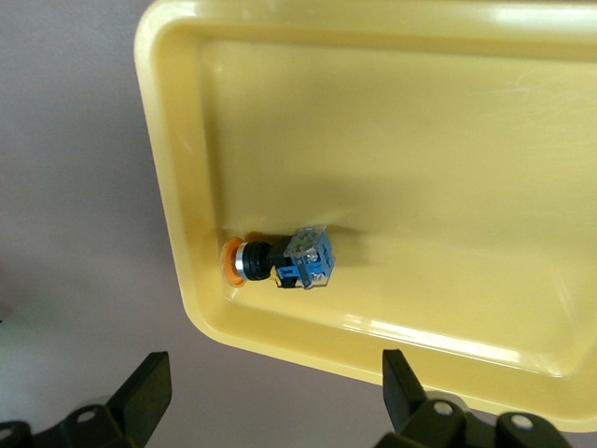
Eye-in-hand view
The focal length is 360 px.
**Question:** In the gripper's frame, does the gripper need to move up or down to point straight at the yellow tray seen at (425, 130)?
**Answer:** Go up.

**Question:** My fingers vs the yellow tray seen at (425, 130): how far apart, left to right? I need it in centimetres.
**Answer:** 8.4cm to the right or so.

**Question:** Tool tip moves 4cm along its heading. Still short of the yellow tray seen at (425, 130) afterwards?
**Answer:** yes

